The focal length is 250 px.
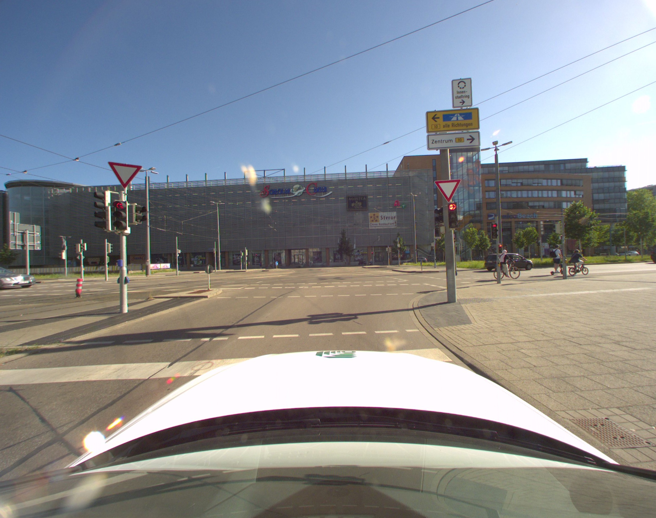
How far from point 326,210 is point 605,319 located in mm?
59786

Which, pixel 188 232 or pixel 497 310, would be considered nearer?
pixel 497 310

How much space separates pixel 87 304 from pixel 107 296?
7.71 feet

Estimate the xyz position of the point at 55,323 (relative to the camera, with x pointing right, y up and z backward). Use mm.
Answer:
(-6759, -1581, -5989)

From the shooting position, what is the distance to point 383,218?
2443 inches

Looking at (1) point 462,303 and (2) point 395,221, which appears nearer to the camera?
(1) point 462,303

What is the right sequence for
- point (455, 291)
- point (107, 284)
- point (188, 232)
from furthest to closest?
point (188, 232) → point (107, 284) → point (455, 291)

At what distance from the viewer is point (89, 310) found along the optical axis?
7482mm

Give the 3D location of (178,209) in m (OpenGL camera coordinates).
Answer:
(-48.06, 14.87, -76.35)

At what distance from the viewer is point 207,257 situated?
214 feet

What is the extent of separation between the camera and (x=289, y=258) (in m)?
65.1

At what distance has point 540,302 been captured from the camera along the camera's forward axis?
7115mm

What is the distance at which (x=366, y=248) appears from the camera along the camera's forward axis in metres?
62.9

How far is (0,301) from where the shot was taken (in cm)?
1049

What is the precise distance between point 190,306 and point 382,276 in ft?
45.2

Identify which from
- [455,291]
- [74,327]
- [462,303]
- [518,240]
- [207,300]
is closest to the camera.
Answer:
[74,327]

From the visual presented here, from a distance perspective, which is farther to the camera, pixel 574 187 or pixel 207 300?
pixel 574 187

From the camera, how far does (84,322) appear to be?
20.0 ft

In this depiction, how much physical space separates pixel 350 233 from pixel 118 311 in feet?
187

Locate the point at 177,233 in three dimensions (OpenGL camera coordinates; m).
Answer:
(-41.17, 6.21, -65.21)

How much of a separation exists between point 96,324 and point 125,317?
0.75 m

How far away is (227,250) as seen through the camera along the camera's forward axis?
64.7 meters

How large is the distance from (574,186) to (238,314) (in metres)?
96.3
